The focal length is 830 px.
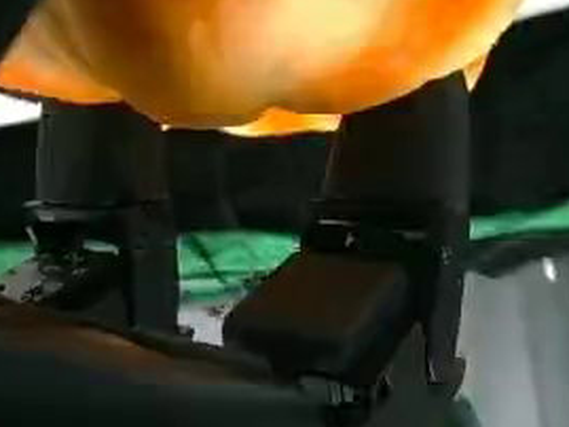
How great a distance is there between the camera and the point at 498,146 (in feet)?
2.44

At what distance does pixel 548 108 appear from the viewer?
73.3cm

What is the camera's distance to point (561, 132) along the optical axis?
2.411 feet

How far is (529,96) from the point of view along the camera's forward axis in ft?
2.41

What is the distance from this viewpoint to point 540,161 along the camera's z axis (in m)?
0.74

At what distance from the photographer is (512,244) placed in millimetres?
1120

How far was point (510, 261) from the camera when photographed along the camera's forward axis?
3.727ft

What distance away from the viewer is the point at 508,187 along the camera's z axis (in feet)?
2.45

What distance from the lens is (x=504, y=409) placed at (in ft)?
4.71
